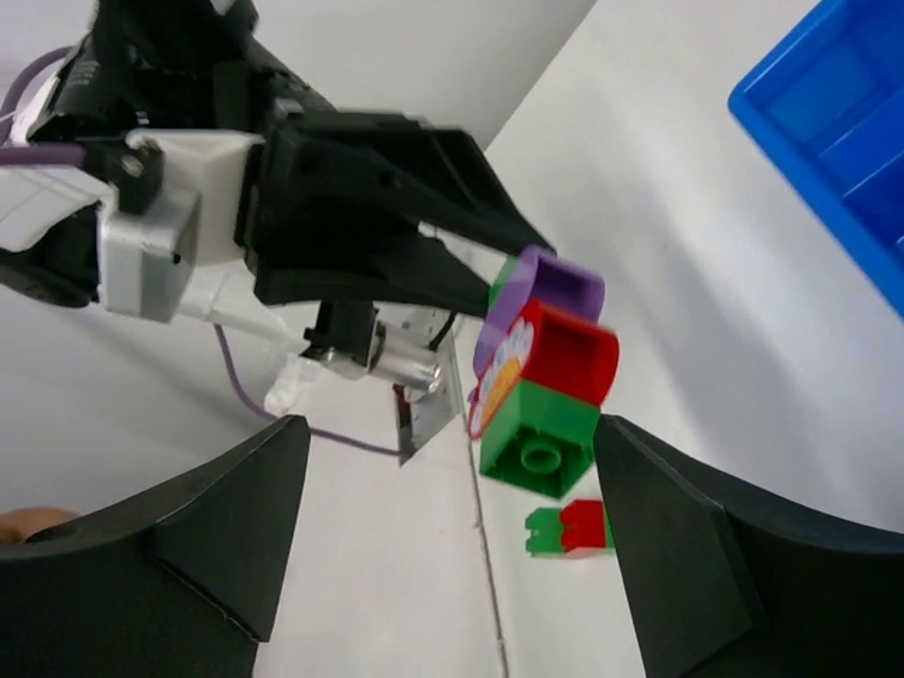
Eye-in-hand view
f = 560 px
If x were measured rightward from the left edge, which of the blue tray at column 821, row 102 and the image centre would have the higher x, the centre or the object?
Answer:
The object.
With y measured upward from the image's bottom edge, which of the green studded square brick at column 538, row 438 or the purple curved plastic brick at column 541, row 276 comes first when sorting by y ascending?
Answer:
The green studded square brick.
